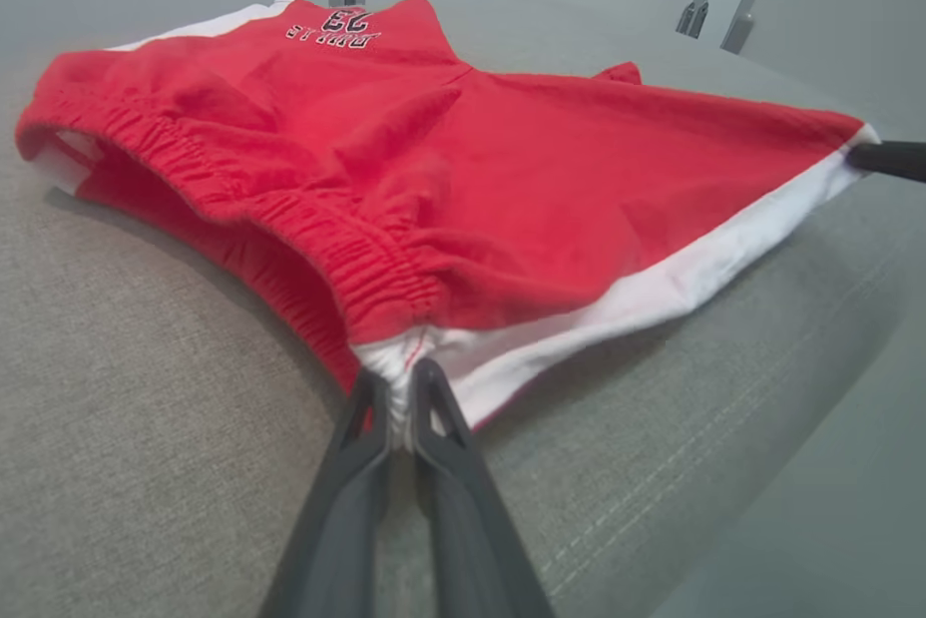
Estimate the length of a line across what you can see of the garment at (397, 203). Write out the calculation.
Real size ≈ 25.6 cm
Edges: (32, 102), (715, 291)
Apparent size = √((715 − 32)² + (291 − 102)²) = 709 px
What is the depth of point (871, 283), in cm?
23.9
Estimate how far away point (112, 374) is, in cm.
14.3
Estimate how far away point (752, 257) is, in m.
0.20
